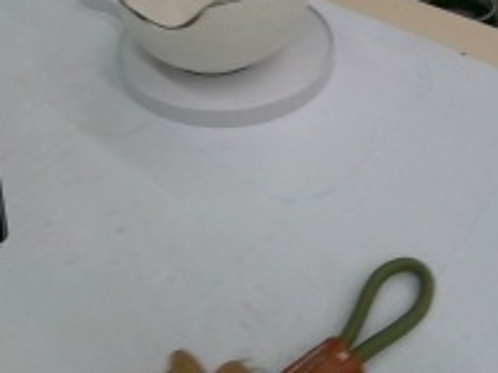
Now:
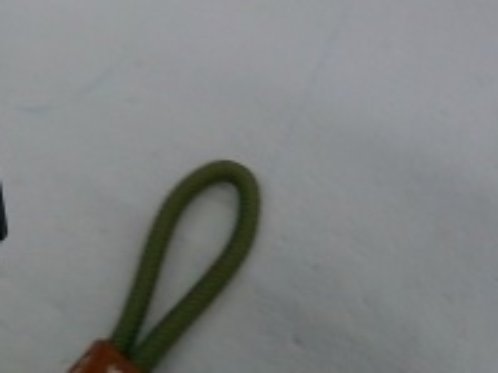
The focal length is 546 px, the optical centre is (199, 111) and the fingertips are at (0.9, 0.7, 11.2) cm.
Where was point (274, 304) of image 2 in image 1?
[439, 350]
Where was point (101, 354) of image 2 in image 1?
[335, 344]
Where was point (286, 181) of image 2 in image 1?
[452, 279]
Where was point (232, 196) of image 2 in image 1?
[415, 281]
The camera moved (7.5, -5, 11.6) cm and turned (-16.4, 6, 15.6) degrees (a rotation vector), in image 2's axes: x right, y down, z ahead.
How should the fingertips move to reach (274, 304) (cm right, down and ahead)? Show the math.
Match in image 1: (439, 350)
Lens distortion: small
Without the rotation = (439, 350) rotated by (16.4, -6, -15.6) degrees = (391, 119)
Disparity in y = 119 - 304 = -185 px
Pixels from centre = 119 - 111 = 8 px
Depth = (focal length × move down - pixels from centre × move ahead) / disparity = (546 × (-5) - 8 × 11.6) / (-185) = (-2730 - 92.8) / (-185) = -2822.8 / (-185) = 15.3 cm
Right of the camera = (x - centre x) × depth / focal length = (274 - 199) × 15.3 / 546 = 2.1 cm
Down from the camera = (y - centre y) × depth / focal length = (304 - 111) × 15.3 / 546 = 5.4 cm
Offset = (right, down, depth) - fingertips = (2.1, 5.4, 15.3) - (0.9, 0.7, 11.2) = (1.2, 4.7, 4.1) cm
Would the fingertips close on that exact spot? no
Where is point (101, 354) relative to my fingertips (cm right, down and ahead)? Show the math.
Match in image 1: (335, 344)
Lens distortion: small
Without the rotation = (335, 344) rotated by (16.4, -6, -15.6) degrees = (301, 141)
Disparity in y = 141 - 354 = -213 px
Pixels from centre = 141 - 111 = 30 px
Depth = (focal length × move down - pixels from centre × move ahead) / disparity = (546 × (-5) - 30 × 11.6) / (-213) = (-2730 - 348) / (-213) = -3078 / (-213) = 14.5 cm
Right of the camera = (x - centre x) × depth / focal length = (101 - 199) × 14.5 / 546 = -2.6 cm
Down from the camera = (y - centre y) × depth / focal length = (354 - 111) × 14.5 / 546 = 6.5 cm
Offset = (right, down, depth) - fingertips = (-2.6, 6.5, 14.5) - (0.9, 0.7, 11.2) = (-3.5, 5.8, 3.3) cm
Would the fingertips close on that exact spot? no
